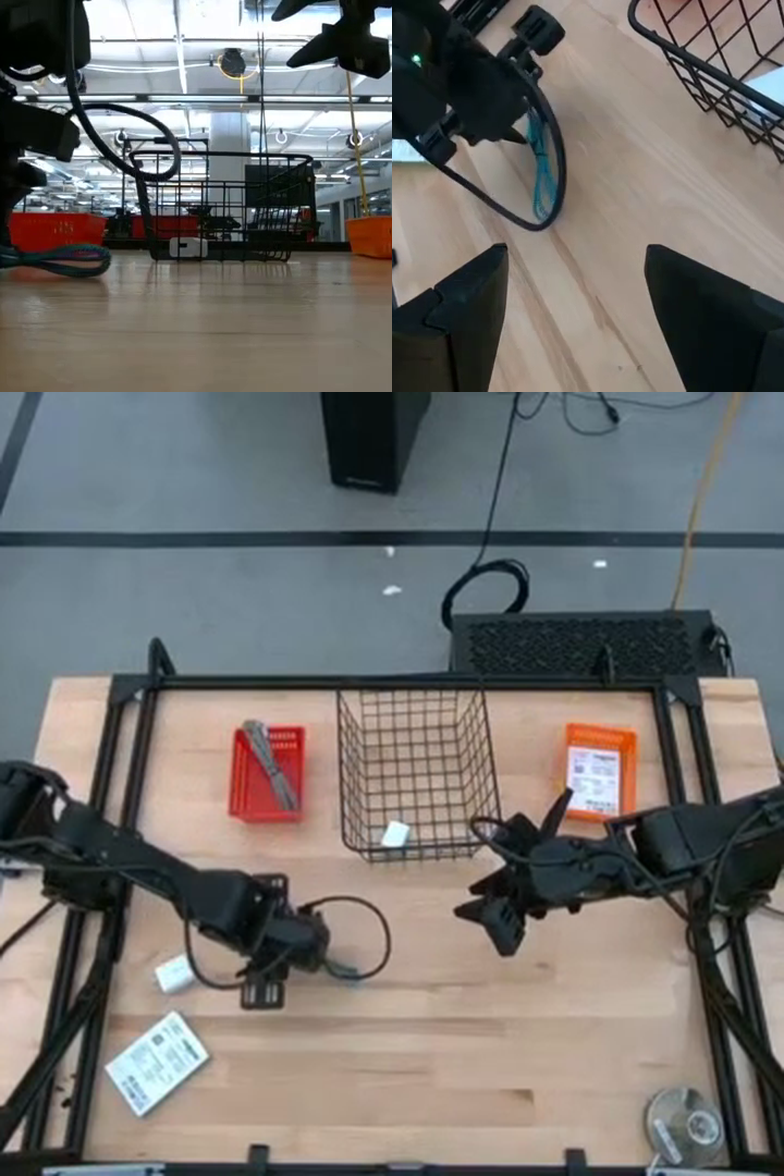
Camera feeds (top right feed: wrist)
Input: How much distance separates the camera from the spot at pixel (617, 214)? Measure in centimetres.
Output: Approximately 33.1cm.
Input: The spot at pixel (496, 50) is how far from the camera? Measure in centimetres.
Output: It's 48.9cm away.
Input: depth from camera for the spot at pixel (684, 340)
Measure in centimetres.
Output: 8.6cm or so.
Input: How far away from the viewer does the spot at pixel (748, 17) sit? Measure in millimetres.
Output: Roughly 339mm from the viewpoint.
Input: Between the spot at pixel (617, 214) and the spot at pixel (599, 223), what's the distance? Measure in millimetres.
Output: Best guess: 20mm.
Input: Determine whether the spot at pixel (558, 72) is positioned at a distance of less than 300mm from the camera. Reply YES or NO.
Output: NO
